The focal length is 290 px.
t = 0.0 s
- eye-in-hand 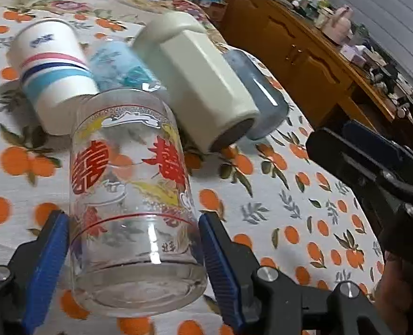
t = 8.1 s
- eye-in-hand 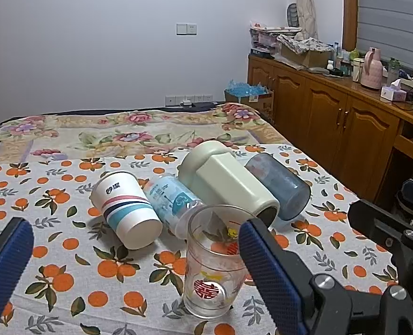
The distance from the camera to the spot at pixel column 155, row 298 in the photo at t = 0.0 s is 10.2 cm.
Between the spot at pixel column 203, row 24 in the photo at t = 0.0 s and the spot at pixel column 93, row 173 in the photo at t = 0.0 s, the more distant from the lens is the spot at pixel column 203, row 24 in the photo at t = 0.0 s.
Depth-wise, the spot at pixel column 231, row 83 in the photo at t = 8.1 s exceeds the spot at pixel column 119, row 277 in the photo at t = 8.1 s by 199.4 cm.
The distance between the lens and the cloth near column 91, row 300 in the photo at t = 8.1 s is 26.2 cm.
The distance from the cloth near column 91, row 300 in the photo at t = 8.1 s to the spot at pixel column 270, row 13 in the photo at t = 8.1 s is 270.5 cm.
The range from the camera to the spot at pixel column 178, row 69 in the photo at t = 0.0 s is 25.6 cm.
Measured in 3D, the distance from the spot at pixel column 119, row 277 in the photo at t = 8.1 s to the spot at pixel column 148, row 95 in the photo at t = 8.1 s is 217.3 cm.
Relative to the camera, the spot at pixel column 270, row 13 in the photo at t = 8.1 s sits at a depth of 236.6 cm.
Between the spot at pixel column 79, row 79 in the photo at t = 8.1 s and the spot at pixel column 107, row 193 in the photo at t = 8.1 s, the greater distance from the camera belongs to the spot at pixel column 79, row 79 in the photo at t = 8.1 s.
